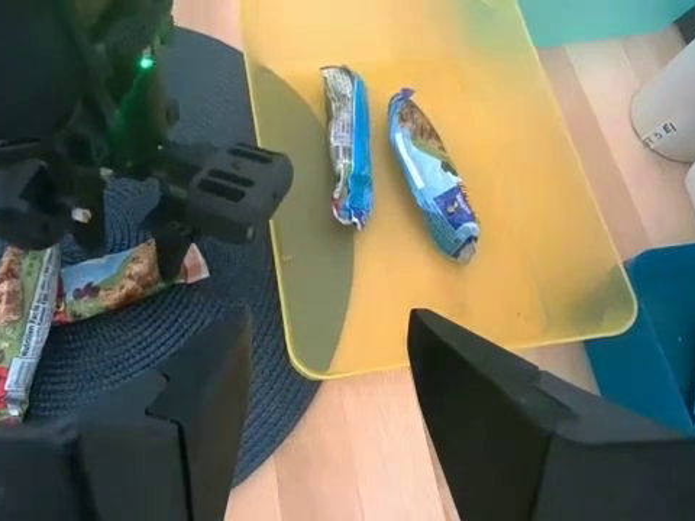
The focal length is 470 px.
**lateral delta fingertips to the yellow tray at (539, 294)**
Something like 15.7 centimetres to the right.

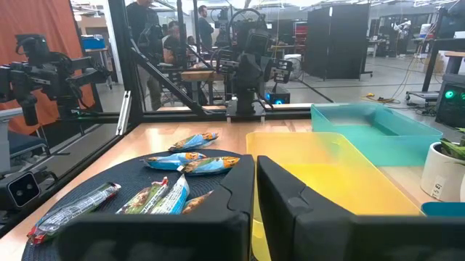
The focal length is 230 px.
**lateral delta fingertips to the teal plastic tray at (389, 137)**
Something like 28.8 centimetres to the right.

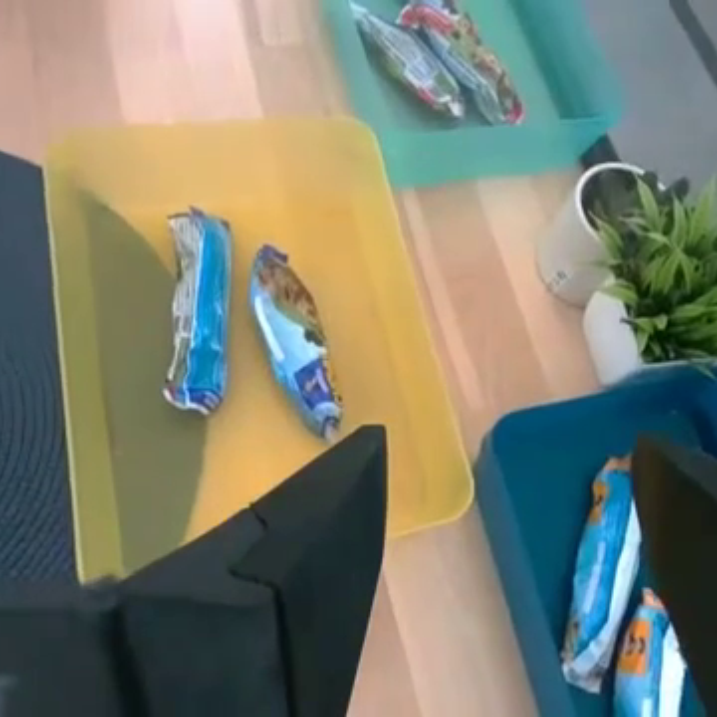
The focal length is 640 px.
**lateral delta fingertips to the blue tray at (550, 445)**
Something like 5.4 centimetres to the right.

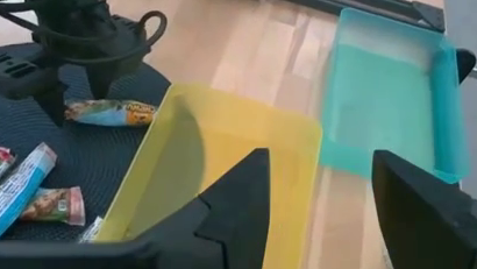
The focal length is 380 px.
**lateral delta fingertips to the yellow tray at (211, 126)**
Something like 11.1 centimetres to the left.

